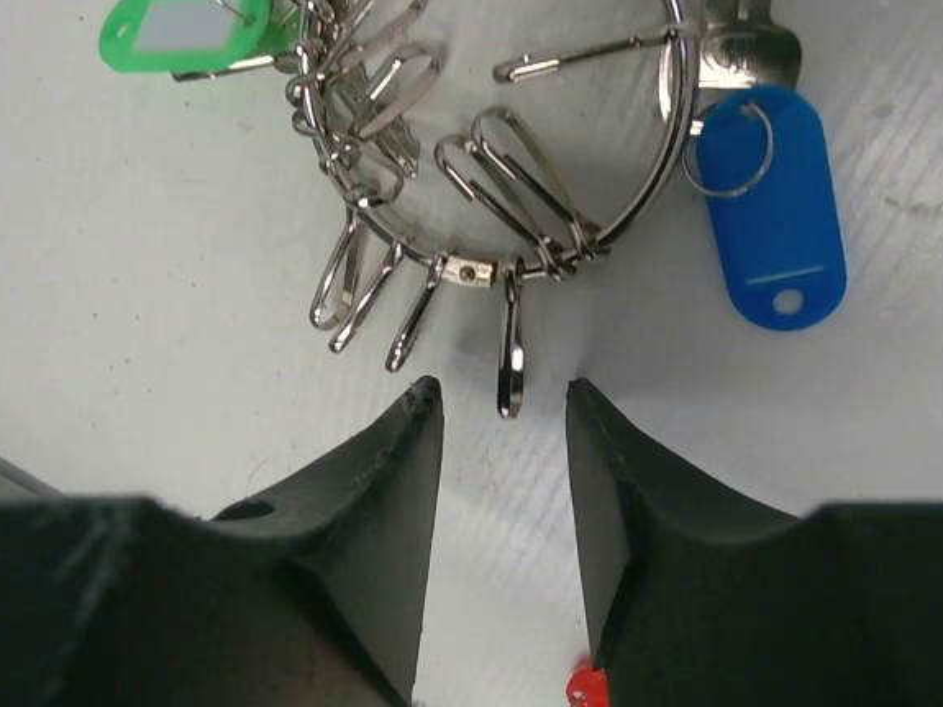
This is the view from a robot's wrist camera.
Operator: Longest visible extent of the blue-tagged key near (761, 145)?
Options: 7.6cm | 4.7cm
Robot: 4.7cm
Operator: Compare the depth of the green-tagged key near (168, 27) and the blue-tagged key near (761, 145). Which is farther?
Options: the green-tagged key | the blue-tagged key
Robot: the green-tagged key
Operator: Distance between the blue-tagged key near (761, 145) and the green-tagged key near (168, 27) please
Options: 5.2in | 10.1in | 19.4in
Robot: 5.2in
